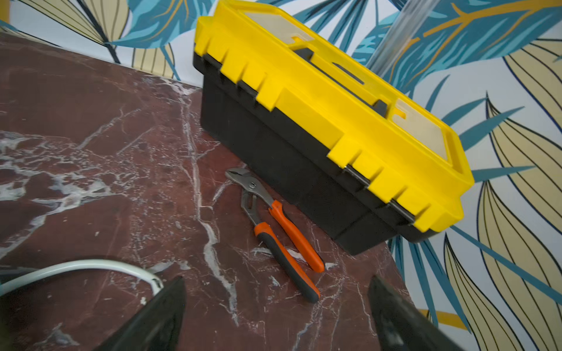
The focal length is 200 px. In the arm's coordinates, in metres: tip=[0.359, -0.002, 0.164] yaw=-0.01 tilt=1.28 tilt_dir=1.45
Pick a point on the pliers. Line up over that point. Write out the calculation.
Pliers: at (238, 174)
Spot straight below the gripper: (221, 337)
Offset right in the picture: about -0.016 m (as if seen from straight overhead; perspective puts the point's pixel right of the landing spot)
Offset up in the picture: about 0.184 m
Picture right, in the arm's axes = (cos(yaw), sin(yaw)) = (cos(-0.01), sin(-0.01)) = (1.000, -0.010)
Picture up, in the arm's axes = (-sin(yaw), cos(yaw)) = (0.010, 1.000)
Move = offset right * picture right + offset up * picture up = -0.016 * (1.000, -0.010) + 0.184 * (0.010, 1.000) = (-0.014, 0.184) m
Target = tip + move = (0.359, -0.002) + (-0.014, 0.184) = (0.345, 0.182) m
Length of the move = sqrt((-0.014)^2 + 0.184^2) = 0.185 m
Lined up to begin with (within 0.02 m)? 0.185 >= 0.02, so no
